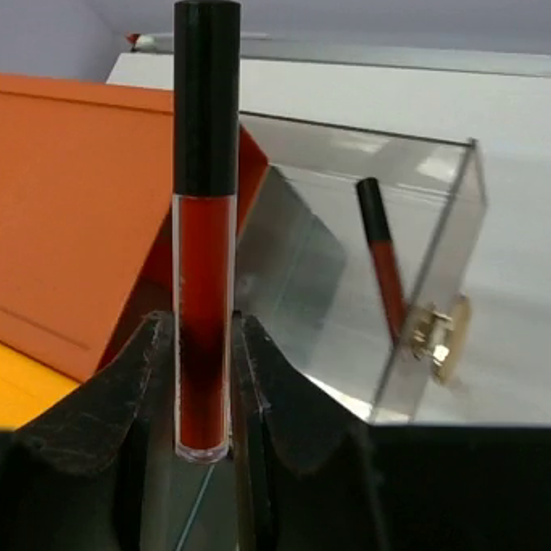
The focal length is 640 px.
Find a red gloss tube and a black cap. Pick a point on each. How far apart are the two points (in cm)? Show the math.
Red gloss tube: at (205, 21), depth ~ 11.5 cm
Black cap: at (205, 58), depth ~ 11.7 cm
Gap in the image plane ~ 0.6 cm
Depth gap = 11.7 - 11.5 = 0.2 cm
Distance = sqrt(gap in the image plane**2 + depth gap**2) = sqrt(0.6**2 + 0.2**2) = 0.6 cm
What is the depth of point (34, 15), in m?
0.697
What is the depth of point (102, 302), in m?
0.320
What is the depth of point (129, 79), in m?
0.759
